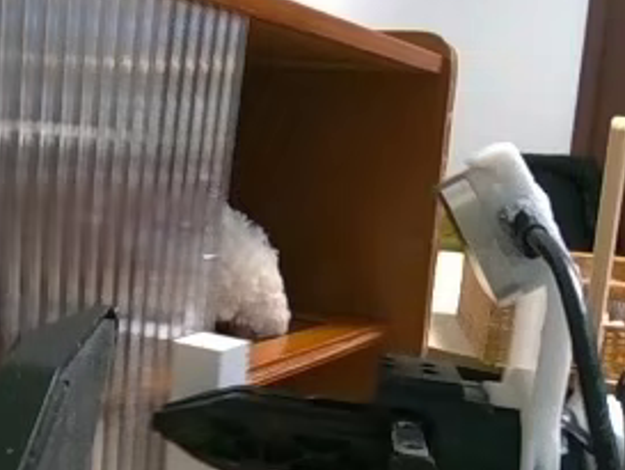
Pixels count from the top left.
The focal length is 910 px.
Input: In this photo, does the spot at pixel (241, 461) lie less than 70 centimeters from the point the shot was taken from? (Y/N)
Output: Y.
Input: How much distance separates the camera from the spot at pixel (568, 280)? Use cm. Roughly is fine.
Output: 25
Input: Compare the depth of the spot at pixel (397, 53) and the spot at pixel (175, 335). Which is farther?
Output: spot at pixel (397, 53)
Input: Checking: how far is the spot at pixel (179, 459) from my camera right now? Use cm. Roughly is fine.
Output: 32
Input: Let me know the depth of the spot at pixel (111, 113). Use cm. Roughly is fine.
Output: 29
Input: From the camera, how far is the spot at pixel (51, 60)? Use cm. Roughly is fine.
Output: 26
